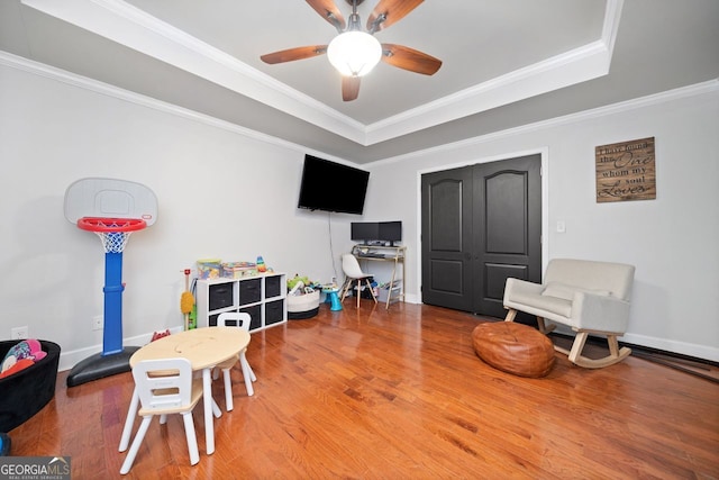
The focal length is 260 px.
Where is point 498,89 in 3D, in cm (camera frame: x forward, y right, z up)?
(265, 142, 154)

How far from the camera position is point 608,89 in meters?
2.35

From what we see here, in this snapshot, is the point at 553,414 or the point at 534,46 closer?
the point at 553,414

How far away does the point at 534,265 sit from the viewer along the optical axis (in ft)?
10.4

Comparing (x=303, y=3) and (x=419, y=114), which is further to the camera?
(x=419, y=114)

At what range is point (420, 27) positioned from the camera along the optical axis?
200 cm

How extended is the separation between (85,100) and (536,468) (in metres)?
4.04

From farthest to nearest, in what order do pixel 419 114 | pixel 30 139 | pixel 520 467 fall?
pixel 419 114 > pixel 30 139 > pixel 520 467

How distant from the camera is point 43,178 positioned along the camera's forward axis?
2055mm

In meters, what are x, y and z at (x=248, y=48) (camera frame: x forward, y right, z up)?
(2.24, -0.96, 1.65)

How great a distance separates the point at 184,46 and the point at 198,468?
9.41ft

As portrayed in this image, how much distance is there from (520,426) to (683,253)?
2.40 m

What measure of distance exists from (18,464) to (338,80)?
3311 mm

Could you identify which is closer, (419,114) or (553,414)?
(553,414)

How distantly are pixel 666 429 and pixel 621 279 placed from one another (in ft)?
4.31

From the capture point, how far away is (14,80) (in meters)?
1.95

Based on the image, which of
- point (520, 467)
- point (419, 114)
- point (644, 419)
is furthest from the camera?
point (419, 114)

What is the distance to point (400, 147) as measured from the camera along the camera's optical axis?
3957 millimetres

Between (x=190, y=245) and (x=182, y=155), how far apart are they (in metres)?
0.97

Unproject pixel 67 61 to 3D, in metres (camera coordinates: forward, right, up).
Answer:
(1.99, -2.24, 1.37)

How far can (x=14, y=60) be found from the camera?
6.35 ft

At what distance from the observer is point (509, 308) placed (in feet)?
9.09

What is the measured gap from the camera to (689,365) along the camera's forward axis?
2.19 metres
